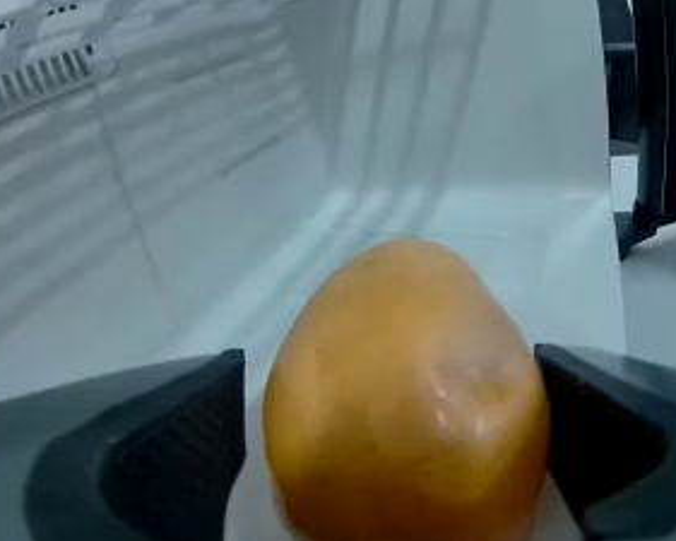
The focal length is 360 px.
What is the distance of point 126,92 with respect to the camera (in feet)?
0.528

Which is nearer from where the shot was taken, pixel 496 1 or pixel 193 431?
pixel 193 431

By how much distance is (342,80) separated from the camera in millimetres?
225

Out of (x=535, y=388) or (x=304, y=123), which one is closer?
(x=535, y=388)

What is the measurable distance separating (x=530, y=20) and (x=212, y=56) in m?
0.189

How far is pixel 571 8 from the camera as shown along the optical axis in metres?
0.128

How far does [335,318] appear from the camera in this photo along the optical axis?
10.2 centimetres

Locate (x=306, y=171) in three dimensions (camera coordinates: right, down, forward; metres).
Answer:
(-0.025, -0.073, 0.268)

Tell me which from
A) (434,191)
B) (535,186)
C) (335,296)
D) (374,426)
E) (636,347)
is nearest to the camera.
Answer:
(374,426)

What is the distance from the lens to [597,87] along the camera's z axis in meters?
0.149

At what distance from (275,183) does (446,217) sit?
120 millimetres

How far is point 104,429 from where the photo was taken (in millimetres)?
68

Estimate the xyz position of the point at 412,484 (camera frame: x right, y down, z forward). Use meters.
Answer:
(0.015, 0.049, 0.080)

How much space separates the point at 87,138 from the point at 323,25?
159 millimetres

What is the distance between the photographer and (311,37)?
8.45 inches

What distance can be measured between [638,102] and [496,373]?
0.185 meters

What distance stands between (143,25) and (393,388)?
0.671 ft

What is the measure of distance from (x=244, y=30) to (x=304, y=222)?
141 millimetres

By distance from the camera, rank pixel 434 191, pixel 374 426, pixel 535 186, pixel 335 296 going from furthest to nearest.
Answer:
pixel 434 191, pixel 535 186, pixel 335 296, pixel 374 426

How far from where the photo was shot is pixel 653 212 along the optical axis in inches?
7.11

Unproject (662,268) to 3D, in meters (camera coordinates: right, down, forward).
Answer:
(0.214, 0.012, 0.190)

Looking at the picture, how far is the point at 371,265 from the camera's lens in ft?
0.354
